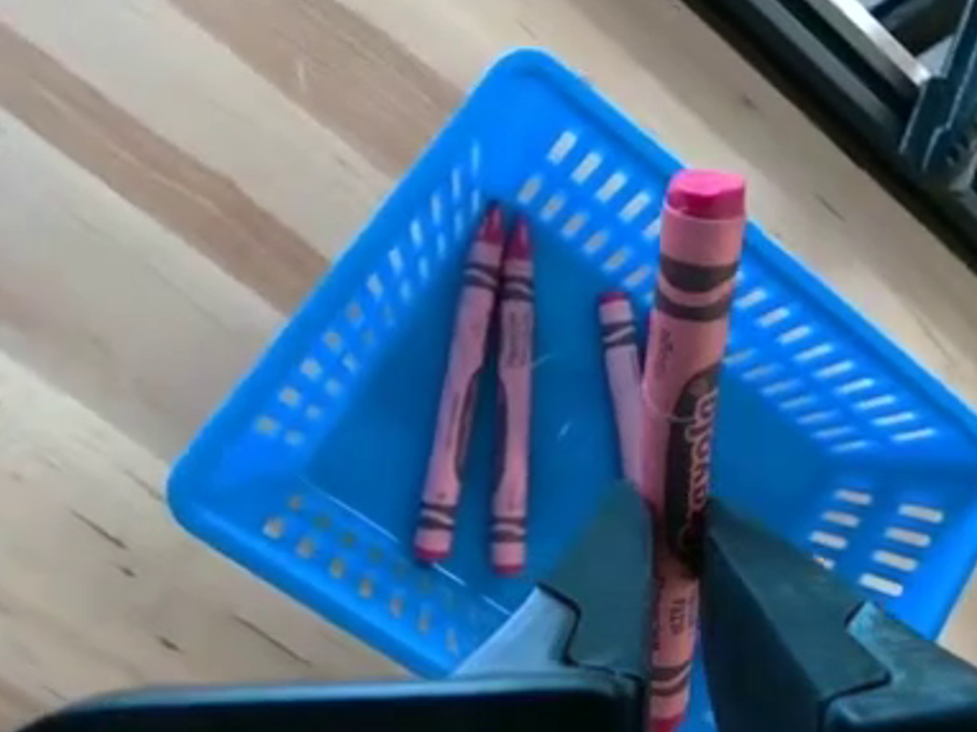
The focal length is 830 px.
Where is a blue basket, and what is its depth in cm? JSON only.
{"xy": [858, 459], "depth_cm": 23.3}
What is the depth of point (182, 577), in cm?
19.3
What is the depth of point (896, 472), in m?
0.222
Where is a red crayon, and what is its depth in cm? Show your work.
Location: (515, 303)
Edge pixels: (508, 574), (518, 219)
Apparent size = sqrt((518 - 508)^2 + (574 - 219)^2) = 355 px
True size: about 9.2 cm
Distance from the camera = focal length * true size / apparent size = 830 * 9.2 / 355 = 21.5 cm
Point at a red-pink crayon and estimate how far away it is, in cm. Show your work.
Location: (441, 487)
Edge pixels: (429, 562), (492, 207)
Apparent size = sqrt((492 - 429)^2 + (562 - 207)^2) = 361 px
True size: about 9.1 cm
Distance from the camera = focal length * true size / apparent size = 830 * 9.1 / 361 = 20.9 cm
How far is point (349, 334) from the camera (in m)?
0.172
